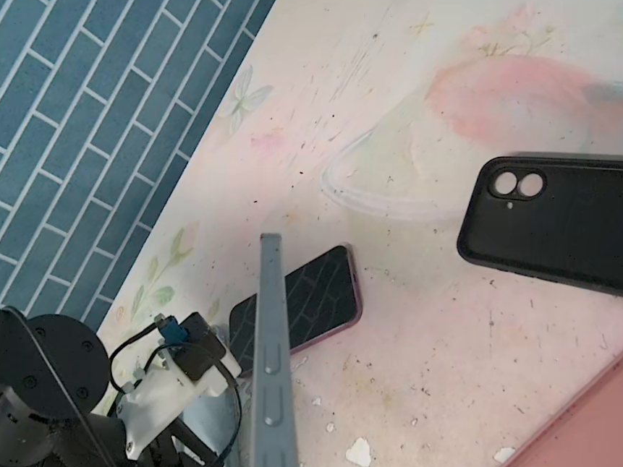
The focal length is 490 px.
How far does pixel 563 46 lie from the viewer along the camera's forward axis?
380mm

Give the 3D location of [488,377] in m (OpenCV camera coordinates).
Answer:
(0.108, 0.083, 0.319)

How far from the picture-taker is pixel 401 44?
50.3 centimetres

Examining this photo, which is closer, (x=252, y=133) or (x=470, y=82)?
(x=470, y=82)

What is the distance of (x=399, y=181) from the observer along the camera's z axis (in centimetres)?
43.0

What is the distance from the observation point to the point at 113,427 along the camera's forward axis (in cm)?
28.7

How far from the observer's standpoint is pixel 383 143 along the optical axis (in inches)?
18.21

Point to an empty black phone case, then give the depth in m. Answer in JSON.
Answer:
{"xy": [611, 236], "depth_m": 0.303}

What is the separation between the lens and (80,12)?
634 millimetres

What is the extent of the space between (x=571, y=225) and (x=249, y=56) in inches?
21.28

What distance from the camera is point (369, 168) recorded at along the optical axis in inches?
18.19

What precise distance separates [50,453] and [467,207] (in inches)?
11.77

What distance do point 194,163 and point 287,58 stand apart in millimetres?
196

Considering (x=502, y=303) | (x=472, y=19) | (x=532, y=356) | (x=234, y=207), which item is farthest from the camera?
(x=234, y=207)

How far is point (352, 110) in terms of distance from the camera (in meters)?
0.513

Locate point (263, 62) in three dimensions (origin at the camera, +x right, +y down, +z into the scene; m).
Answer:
(-0.071, -0.229, 0.693)

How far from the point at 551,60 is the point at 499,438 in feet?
0.841

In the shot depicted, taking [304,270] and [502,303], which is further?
[304,270]
